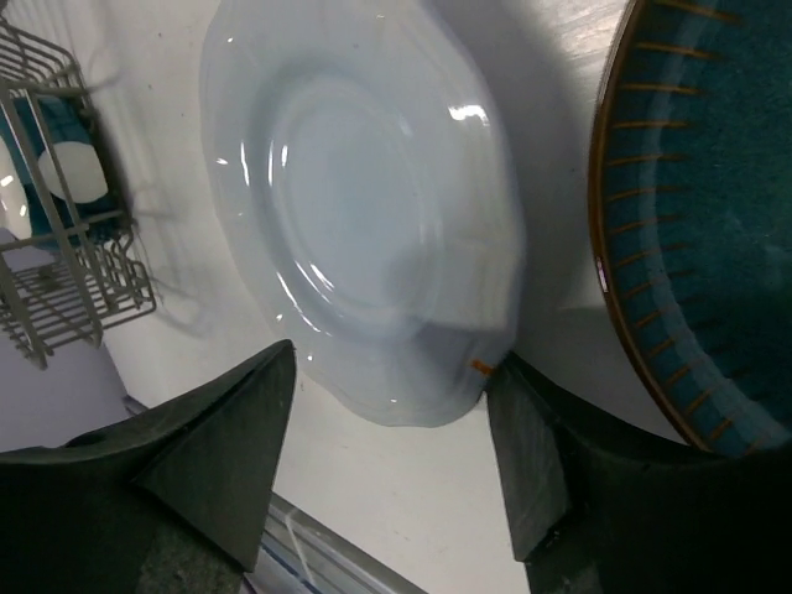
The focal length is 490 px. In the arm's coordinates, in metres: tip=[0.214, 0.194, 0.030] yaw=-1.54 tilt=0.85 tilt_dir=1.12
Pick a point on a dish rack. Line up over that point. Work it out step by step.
Dish rack: pixel (83, 275)
Spot straight below the gripper: (419, 336)
Offset right in the image ≈ -0.245 m
Offset up in the image ≈ -0.049 m (measured parallel to the ground, though from here the point appears above the landing spot)
Image right, in the arm's axes = (cos(yaw), sin(yaw)) = (cos(-1.54), sin(-1.54)) = (0.031, -1.000)
Image up, in the arm's axes = (-sin(yaw), cos(yaw)) = (1.000, 0.031)
Move = offset right × image right + offset up × image up = -0.245 × (0.031, -1.000) + (-0.049) × (1.000, 0.031) = (-0.057, 0.243) m
New position = tip + move = (0.214, 0.194) + (-0.057, 0.243) = (0.157, 0.437) m
Length of the move = √((-0.057)² + 0.243²) = 0.250 m
Lined up before moving (within 0.02 m)? 0.250 ≥ 0.02, so no
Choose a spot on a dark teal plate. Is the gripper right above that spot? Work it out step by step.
Dark teal plate: pixel (691, 154)
Spot straight below the gripper: (419, 336)
Offset right in the image ≈ 0.063 m
Offset up in the image ≈ 0.069 m
Image right, in the arm's axes = (cos(yaw), sin(yaw)) = (cos(-1.54), sin(-1.54)) = (0.031, -1.000)
Image up, in the arm's axes = (-sin(yaw), cos(yaw)) = (1.000, 0.031)
Move = offset right × image right + offset up × image up = 0.063 × (0.031, -1.000) + 0.069 × (1.000, 0.031) = (0.071, -0.061) m
New position = tip + move = (0.214, 0.194) + (0.071, -0.061) = (0.285, 0.133) m
Length of the move = √(0.071² + (-0.061)²) = 0.094 m
Lined up (within 0.02 m)? 0.094 ≥ 0.02, so no
